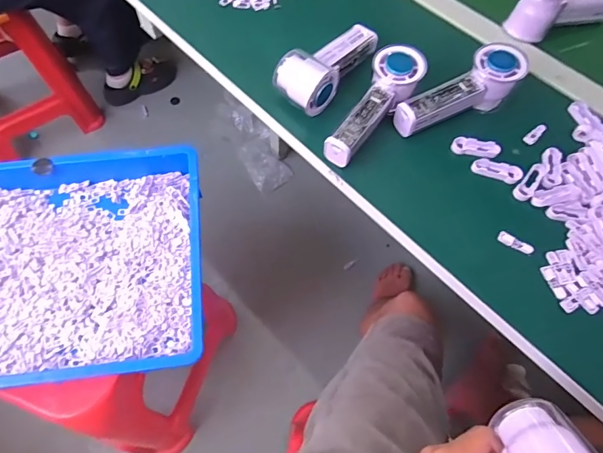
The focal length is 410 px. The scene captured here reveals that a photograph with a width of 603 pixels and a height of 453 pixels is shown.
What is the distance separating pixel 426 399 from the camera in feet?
1.84

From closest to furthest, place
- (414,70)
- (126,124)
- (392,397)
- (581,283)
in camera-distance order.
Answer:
1. (581,283)
2. (414,70)
3. (392,397)
4. (126,124)

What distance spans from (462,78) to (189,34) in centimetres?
35.5

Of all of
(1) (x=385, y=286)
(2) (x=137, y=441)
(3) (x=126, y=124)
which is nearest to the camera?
(2) (x=137, y=441)

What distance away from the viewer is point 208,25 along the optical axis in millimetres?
553

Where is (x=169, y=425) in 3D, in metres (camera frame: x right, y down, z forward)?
(-0.275, 0.412, 0.847)

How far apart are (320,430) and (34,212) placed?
58.8 cm

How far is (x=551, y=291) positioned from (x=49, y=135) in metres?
1.43

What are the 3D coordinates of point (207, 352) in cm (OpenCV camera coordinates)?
(-24.3, 32.2, 104.7)

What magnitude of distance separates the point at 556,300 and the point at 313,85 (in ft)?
1.09

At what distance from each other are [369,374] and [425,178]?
271 millimetres

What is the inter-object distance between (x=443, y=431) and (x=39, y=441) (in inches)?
39.08

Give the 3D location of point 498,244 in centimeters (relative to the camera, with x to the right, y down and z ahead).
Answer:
(20.4, 1.8, 44.2)

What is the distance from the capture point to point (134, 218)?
69.6cm

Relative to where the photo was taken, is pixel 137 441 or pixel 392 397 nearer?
pixel 392 397

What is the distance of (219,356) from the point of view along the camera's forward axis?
103.3 centimetres

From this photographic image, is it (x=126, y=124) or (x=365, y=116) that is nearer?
(x=365, y=116)

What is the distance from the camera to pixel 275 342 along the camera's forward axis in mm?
1034

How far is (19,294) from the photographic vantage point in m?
0.62

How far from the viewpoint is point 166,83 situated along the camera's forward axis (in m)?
1.36

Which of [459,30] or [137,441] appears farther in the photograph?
[137,441]

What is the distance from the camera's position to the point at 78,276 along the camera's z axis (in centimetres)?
64.5

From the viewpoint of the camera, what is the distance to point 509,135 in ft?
1.64
